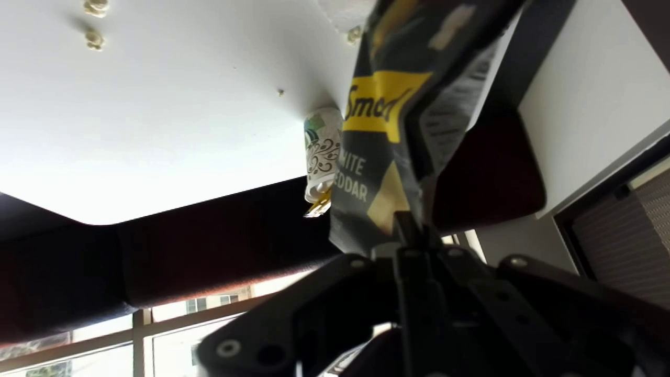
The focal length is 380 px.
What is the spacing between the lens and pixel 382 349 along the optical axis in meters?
0.09

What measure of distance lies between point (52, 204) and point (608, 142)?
107.9 centimetres

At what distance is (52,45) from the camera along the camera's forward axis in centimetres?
36.7

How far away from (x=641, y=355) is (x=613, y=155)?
2.909 ft

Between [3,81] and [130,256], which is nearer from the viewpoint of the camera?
[3,81]

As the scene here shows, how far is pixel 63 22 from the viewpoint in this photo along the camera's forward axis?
1.143 ft

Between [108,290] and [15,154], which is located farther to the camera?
[108,290]

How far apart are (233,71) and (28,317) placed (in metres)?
1.32

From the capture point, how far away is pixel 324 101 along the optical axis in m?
0.54

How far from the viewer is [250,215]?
122.1 cm

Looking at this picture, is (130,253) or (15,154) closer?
(15,154)

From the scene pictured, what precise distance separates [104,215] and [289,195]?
56.2 cm

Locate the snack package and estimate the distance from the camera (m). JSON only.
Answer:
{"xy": [385, 149], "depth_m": 0.156}

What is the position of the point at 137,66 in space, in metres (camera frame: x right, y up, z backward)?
(-0.215, 0.134, -0.414)

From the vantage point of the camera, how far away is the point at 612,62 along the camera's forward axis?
0.74 m

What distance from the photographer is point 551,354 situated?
7.4 cm

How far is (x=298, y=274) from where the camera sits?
1218 mm

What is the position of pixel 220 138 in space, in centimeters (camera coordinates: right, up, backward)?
(-17.6, 7.8, -57.4)
